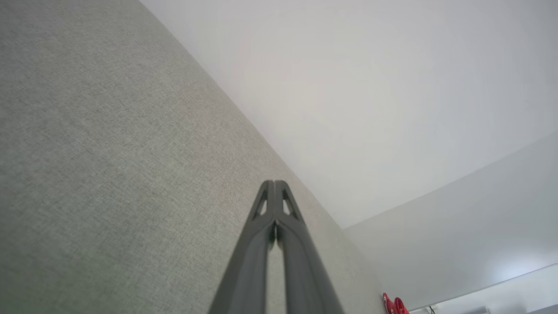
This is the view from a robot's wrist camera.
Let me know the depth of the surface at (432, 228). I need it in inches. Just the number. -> 32.0
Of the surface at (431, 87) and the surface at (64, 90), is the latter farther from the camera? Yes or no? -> No.
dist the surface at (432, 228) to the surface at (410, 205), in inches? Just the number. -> 6.1
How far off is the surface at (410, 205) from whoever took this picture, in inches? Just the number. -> 30.4
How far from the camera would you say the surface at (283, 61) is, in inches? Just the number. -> 22.2
